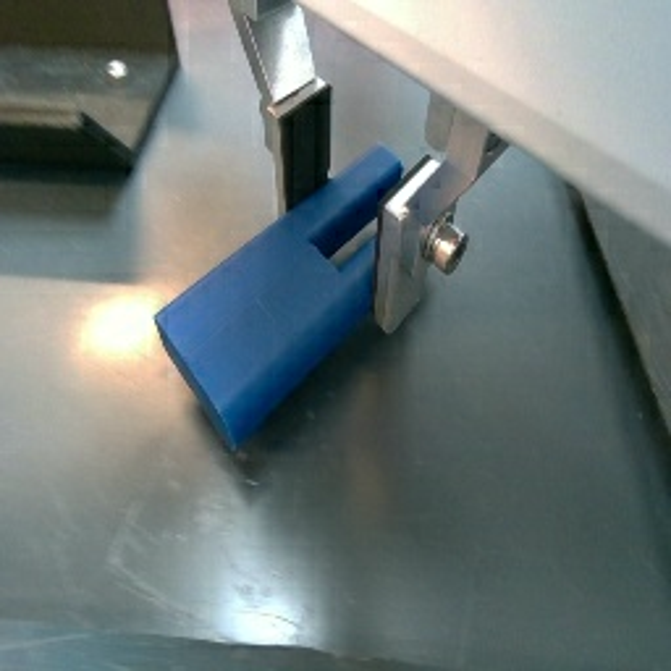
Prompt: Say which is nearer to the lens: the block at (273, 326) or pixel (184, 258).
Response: block at (273, 326)

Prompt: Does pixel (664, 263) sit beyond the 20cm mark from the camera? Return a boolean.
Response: False

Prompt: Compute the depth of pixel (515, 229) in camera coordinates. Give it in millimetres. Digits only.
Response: 179

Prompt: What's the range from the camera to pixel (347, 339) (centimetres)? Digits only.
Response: 15.0

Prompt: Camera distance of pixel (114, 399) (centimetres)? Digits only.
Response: 13.7

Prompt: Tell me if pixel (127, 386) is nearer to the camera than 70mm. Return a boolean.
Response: False

